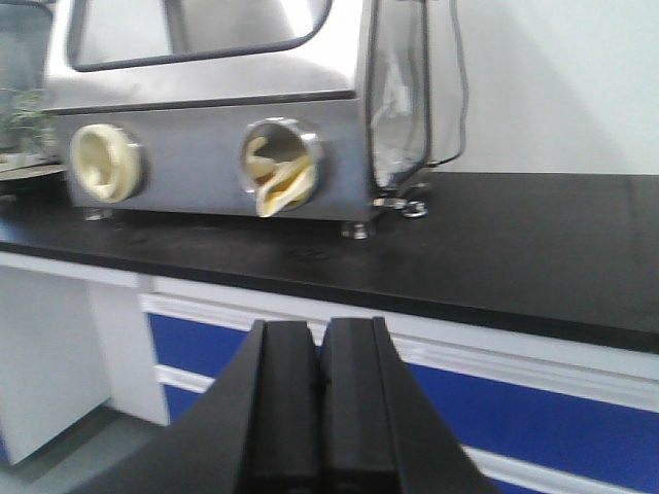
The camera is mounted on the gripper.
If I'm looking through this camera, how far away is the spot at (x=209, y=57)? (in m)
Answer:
0.827 m.
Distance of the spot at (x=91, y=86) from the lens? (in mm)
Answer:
936 mm.
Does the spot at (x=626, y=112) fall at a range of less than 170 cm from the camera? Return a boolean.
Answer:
True
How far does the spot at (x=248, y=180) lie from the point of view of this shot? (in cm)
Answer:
82.3 cm.
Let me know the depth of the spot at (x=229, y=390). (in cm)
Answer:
9.3 cm.
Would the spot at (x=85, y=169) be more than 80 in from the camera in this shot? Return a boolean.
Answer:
False
